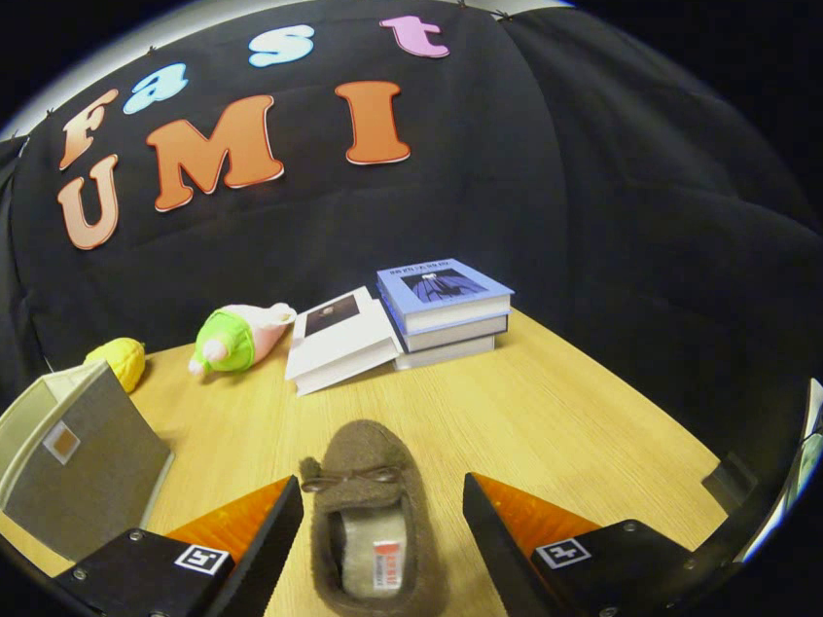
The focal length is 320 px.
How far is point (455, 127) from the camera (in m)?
0.626
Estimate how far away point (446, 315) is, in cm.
42.2
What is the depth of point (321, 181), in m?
0.666
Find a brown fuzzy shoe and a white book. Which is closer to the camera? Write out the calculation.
Brown fuzzy shoe: at (383, 573), depth ~ 15.5 cm
White book: at (478, 344), depth ~ 46.1 cm
Depths: 15.5 < 46.1
Answer: brown fuzzy shoe
